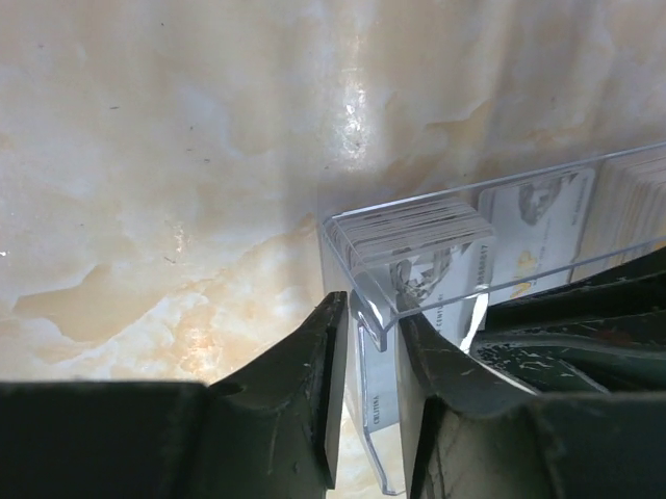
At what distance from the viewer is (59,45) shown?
11.9 centimetres

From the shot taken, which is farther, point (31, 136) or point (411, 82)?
point (411, 82)

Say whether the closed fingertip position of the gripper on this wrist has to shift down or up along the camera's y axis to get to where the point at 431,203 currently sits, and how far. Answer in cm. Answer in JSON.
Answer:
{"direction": "up", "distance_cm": 3.7}

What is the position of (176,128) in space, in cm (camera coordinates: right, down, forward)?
(-4.7, -3.6, 13.8)

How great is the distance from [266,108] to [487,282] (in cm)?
9.6

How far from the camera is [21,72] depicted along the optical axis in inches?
4.71

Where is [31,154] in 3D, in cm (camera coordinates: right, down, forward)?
(-8.3, -2.6, 13.0)

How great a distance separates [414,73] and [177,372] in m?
0.147

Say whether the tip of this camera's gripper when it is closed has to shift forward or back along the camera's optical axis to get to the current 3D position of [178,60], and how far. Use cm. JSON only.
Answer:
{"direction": "back", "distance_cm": 2.0}

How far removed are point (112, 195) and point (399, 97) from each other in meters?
0.098

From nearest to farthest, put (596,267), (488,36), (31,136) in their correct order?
1. (31,136)
2. (488,36)
3. (596,267)

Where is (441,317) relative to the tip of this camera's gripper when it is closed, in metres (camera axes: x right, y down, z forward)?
(0.027, 0.005, 0.008)

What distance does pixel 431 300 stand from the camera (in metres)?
0.153

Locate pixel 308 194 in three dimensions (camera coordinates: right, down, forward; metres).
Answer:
(-0.009, -0.020, 0.164)

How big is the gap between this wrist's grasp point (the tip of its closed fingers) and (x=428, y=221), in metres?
0.040

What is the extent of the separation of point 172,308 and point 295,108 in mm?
85

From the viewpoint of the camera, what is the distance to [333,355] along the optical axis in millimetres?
118

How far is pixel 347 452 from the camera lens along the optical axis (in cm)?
25.7

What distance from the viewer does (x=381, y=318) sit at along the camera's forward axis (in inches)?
5.71

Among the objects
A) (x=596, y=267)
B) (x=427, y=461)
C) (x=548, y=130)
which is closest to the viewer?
(x=427, y=461)

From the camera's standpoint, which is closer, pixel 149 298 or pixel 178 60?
pixel 178 60

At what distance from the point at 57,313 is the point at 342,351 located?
0.321 feet

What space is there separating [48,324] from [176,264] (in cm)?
4.6

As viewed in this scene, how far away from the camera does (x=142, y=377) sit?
18.2 cm

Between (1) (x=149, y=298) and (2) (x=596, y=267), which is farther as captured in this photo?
(2) (x=596, y=267)

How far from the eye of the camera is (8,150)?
12.8 centimetres

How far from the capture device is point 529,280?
21.2cm
